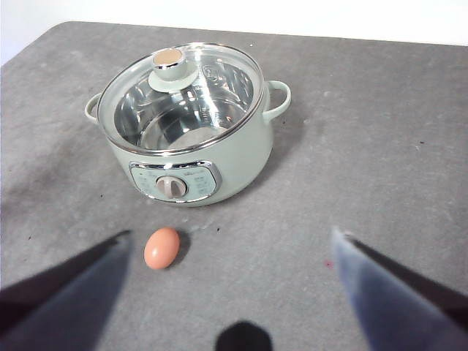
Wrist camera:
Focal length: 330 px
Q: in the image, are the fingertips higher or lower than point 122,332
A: Higher
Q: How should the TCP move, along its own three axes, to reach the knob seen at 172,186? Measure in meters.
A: 0.084 left, 0.093 down and 0.269 forward
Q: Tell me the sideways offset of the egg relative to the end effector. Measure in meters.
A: 0.100 left
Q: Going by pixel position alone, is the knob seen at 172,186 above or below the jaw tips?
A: Above
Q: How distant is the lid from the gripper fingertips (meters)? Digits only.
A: 0.447
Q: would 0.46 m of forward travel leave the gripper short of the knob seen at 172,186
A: No
